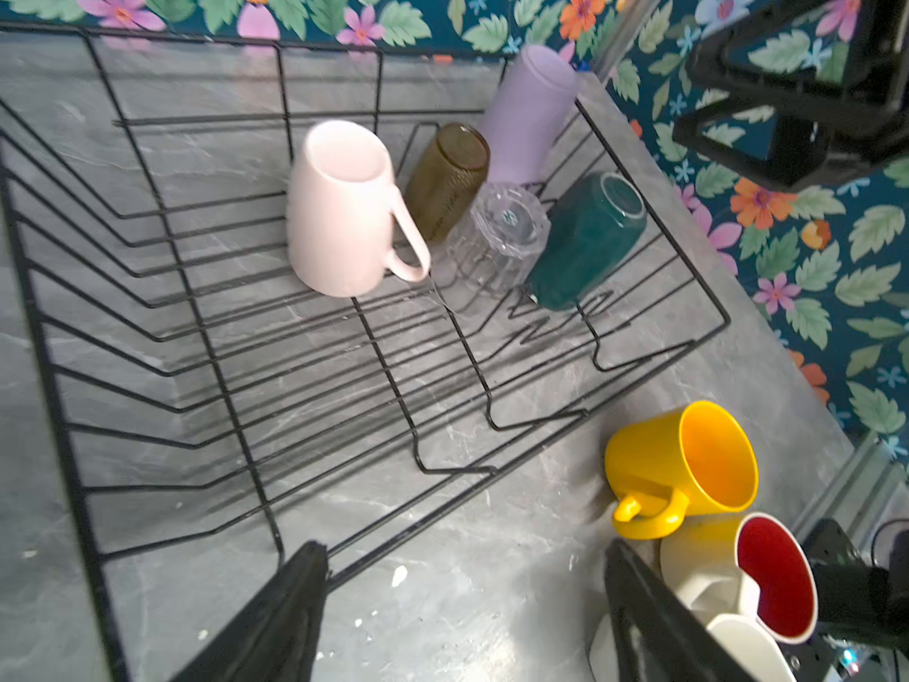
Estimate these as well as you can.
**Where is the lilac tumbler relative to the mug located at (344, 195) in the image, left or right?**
right

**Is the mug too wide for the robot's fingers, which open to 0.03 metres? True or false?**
True.

